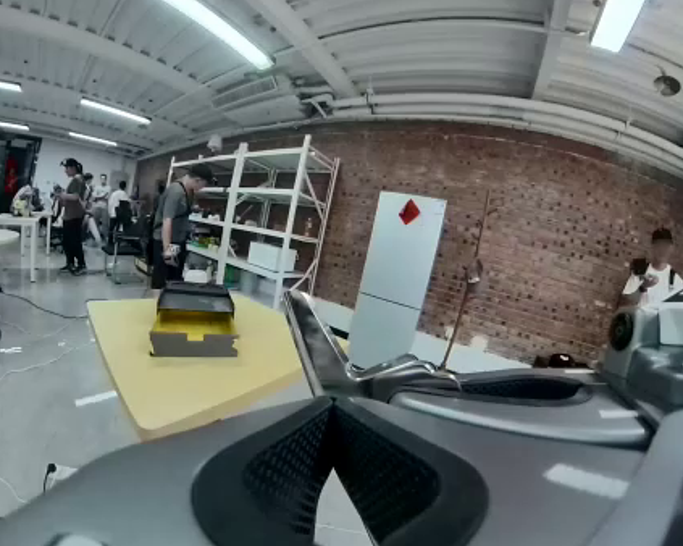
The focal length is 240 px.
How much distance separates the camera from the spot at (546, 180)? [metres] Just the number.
5.99
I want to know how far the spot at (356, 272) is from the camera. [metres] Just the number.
8.90
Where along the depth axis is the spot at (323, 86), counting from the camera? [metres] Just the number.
7.93
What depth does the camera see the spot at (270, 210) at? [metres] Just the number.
10.68
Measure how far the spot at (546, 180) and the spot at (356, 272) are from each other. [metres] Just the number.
6.98
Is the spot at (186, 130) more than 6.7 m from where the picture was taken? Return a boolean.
True
